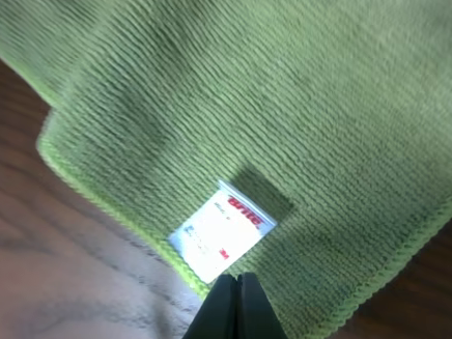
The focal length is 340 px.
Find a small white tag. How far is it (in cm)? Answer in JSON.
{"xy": [228, 225], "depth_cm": 10.6}
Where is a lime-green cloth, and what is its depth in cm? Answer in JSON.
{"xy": [375, 100], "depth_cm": 9.6}
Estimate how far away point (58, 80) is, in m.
0.12
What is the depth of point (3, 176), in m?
0.14
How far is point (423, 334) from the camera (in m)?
0.10
